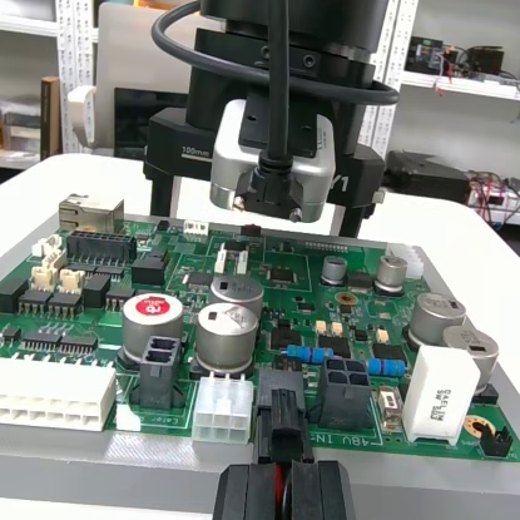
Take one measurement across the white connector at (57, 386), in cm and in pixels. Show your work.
Real span ≈ 1.6 cm
Edge pixels: (54, 428), (59, 363)
Span in the image = √((59 − 54)² + (428 − 363)²) = 65 px
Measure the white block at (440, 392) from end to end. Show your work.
Real span ≈ 2.3 cm
Edge pixels: (428, 437), (453, 349)
Span in the image = √((453 − 428)² + (437 − 349)²) = 91 px
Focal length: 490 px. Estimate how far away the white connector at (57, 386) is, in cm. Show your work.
Distance from the camera = focal length × real span / span in the image = 490 × 1.6 / 65 = 12.1 cm
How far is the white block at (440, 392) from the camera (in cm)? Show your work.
Distance from the camera = focal length × real span / span in the image = 490 × 2.3 / 91 = 12.4 cm
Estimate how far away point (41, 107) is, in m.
2.16
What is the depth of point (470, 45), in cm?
257.8
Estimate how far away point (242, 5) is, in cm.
19.3
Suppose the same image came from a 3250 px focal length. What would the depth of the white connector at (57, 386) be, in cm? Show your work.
Distance from the camera = focal length × real span / span in the image = 3250 × 1.6 / 65 = 80.0 cm
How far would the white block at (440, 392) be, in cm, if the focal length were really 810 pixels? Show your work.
Distance from the camera = focal length × real span / span in the image = 810 × 2.3 / 91 = 20.5 cm
